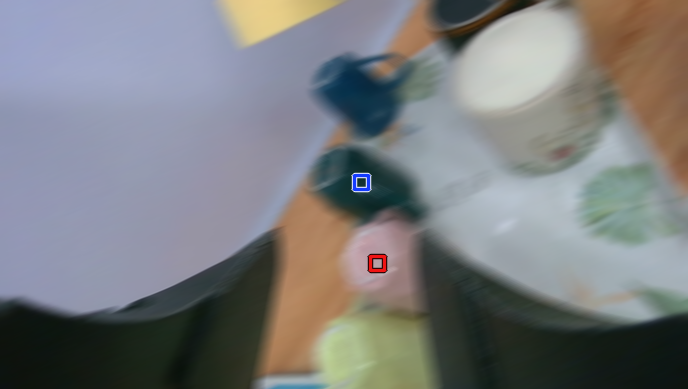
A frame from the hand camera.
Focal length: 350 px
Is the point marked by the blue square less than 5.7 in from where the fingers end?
no
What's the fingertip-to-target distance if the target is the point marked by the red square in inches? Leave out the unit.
5.8
